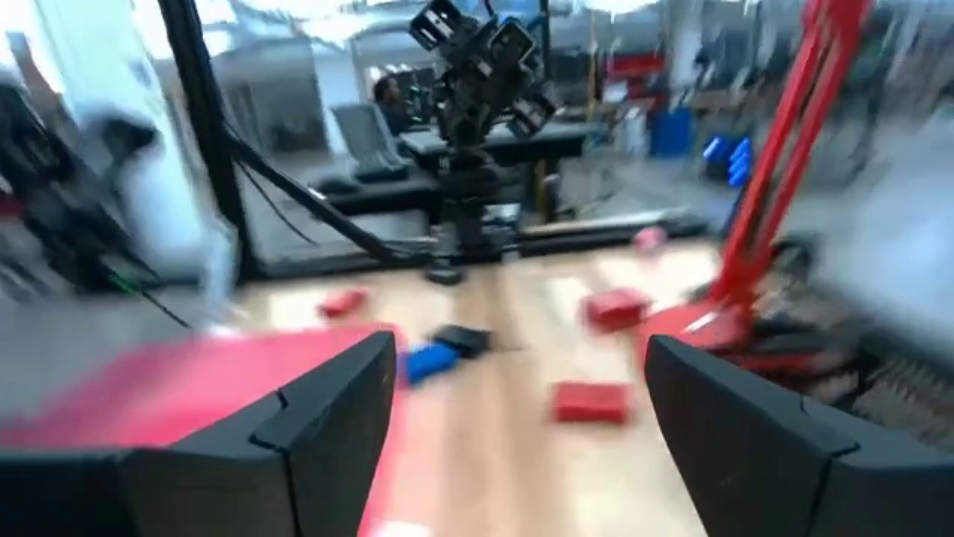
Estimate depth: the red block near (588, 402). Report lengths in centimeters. Somewhere near 37.6cm.
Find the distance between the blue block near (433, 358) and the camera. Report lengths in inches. Roughly 18.4in.
